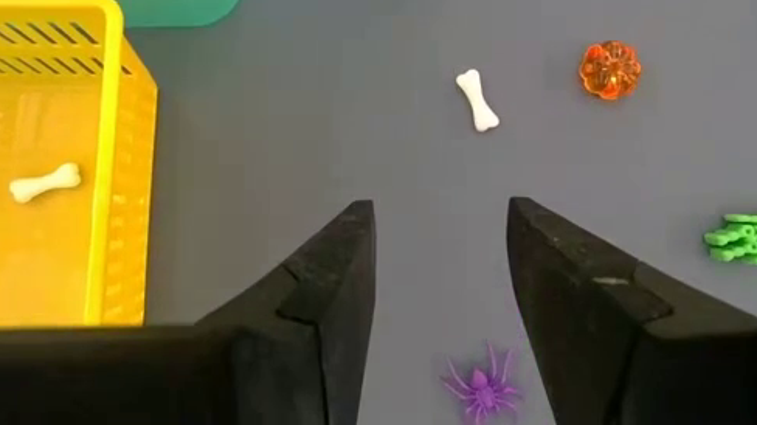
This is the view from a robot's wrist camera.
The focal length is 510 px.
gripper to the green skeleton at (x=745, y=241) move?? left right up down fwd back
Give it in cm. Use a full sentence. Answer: The move that takes the tool tip to the green skeleton at (x=745, y=241), in its own frame, is 12.7 cm right, 4.7 cm down and 7.2 cm forward.
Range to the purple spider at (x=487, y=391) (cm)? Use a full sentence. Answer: The purple spider at (x=487, y=391) sits 19.1 cm from the camera.
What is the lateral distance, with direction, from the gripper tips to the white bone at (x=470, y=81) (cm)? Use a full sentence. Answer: Seen from the wrist camera, the white bone at (x=470, y=81) is offset from the fingertips by 2.2 cm right.
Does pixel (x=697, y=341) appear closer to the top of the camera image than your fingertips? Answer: No.
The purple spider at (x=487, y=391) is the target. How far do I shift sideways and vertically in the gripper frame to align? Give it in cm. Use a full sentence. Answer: To center the purple spider at (x=487, y=391) on the tool axis, the gripper moves 2.7 cm right and 10.0 cm down.
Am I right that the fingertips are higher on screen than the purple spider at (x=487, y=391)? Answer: Yes.
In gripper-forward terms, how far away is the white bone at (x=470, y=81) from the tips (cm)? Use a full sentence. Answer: Depth-wise, along the approach, the white bone at (x=470, y=81) lies in front of the fingers by 10.6 cm.
